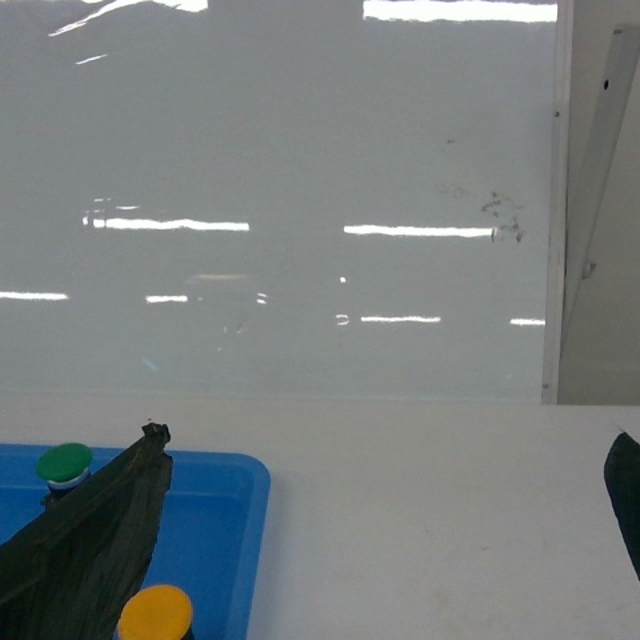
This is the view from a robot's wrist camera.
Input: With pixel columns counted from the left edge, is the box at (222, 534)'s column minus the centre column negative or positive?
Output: Negative.
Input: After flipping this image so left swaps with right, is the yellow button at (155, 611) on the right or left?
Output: Right.
